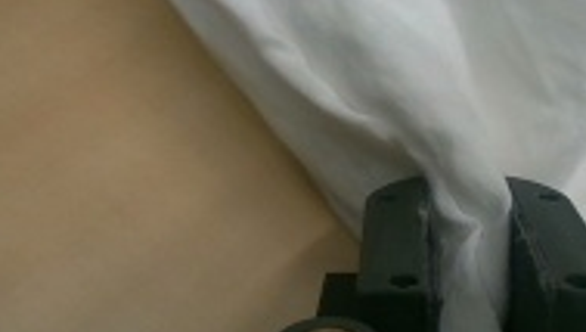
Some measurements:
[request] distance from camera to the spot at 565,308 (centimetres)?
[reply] 7.0 cm
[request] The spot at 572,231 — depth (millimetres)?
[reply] 82 mm
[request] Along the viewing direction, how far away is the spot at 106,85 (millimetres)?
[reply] 138 mm
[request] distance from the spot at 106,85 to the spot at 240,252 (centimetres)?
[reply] 4.4 cm
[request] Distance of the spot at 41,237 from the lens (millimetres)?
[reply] 121 mm
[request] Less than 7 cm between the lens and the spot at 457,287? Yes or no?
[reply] No
